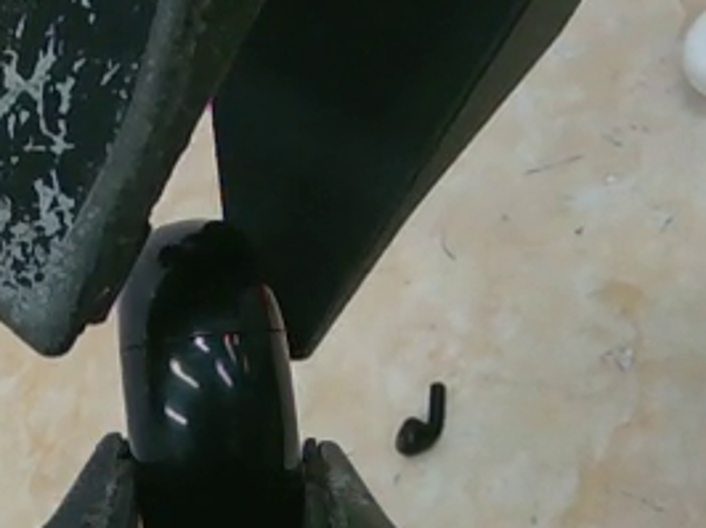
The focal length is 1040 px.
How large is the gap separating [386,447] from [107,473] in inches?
11.76

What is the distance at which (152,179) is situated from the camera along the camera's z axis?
9.8 centimetres

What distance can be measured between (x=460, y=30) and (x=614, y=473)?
25.1 cm

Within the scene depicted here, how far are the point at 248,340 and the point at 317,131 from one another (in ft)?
0.152

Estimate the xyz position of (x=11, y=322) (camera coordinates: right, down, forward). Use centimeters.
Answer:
(-3.5, 0.6, 10.4)

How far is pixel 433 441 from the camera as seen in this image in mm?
406

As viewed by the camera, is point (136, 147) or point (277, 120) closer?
point (136, 147)

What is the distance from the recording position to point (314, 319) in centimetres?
15.4

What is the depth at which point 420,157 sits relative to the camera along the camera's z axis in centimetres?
15.0

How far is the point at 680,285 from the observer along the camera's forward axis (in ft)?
1.292

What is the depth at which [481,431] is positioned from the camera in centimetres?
40.0

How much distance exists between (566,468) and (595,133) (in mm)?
151

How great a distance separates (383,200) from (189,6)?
0.064 m

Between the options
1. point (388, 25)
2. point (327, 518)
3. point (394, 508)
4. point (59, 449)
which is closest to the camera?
point (327, 518)

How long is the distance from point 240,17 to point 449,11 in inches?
2.38

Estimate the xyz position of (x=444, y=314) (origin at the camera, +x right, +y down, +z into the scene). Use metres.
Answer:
(0.037, 0.021, 0.440)

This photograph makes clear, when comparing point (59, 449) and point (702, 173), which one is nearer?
point (702, 173)

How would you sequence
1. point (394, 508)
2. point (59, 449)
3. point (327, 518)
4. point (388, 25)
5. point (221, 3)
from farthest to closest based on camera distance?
point (59, 449)
point (394, 508)
point (388, 25)
point (327, 518)
point (221, 3)

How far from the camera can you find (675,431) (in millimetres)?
364

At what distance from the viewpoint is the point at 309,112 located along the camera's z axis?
15.6 cm

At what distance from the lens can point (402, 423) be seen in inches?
16.58

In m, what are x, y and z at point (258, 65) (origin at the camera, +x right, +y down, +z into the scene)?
(-0.015, -0.030, 0.159)

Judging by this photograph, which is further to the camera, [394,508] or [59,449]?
[59,449]
